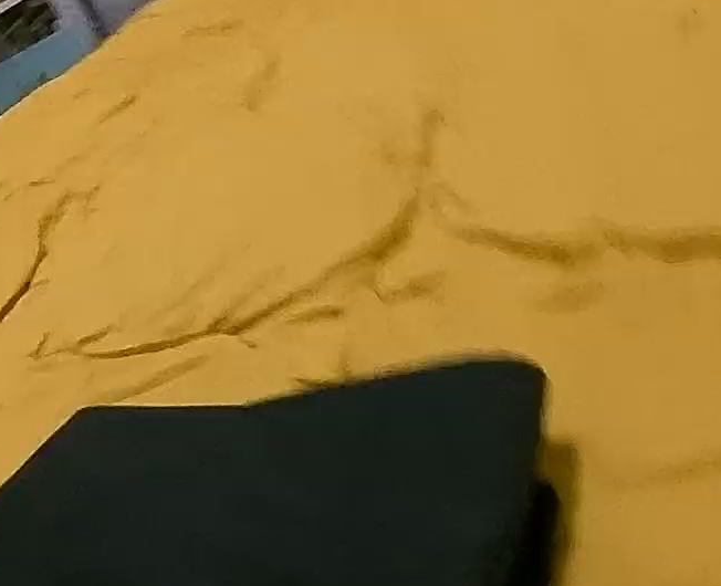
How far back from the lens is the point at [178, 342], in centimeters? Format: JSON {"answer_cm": 44.2}
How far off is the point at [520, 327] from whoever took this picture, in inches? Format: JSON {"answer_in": 12.8}
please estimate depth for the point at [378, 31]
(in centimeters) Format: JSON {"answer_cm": 86.5}
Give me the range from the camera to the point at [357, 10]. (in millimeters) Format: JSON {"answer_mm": 995}
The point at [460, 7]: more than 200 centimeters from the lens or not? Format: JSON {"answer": false}
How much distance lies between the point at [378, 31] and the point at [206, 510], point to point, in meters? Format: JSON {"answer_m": 0.732}
